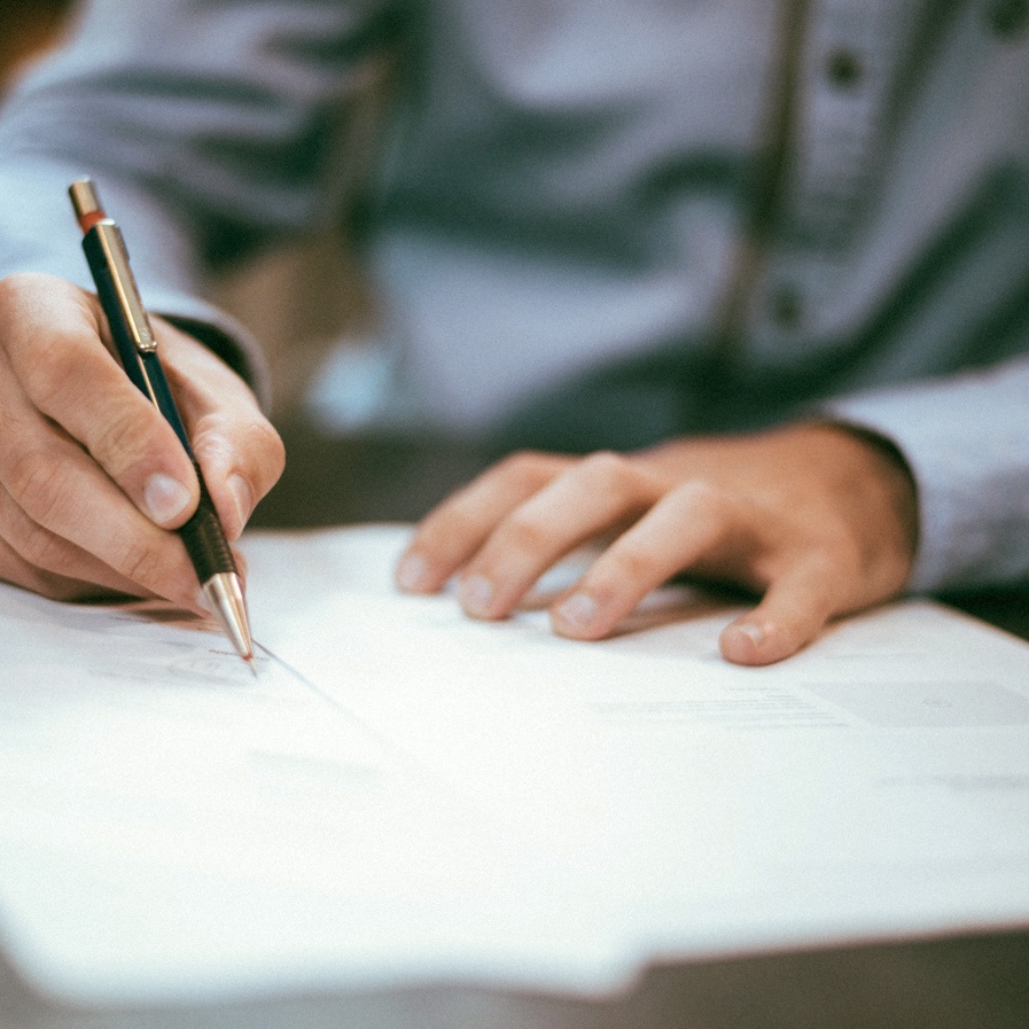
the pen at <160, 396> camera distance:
31.7 cm
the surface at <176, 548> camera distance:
29.8 cm
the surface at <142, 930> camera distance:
19.3 cm
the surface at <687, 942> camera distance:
20.1 cm
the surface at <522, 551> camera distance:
34.8 cm
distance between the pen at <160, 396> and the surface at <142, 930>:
16.1 cm
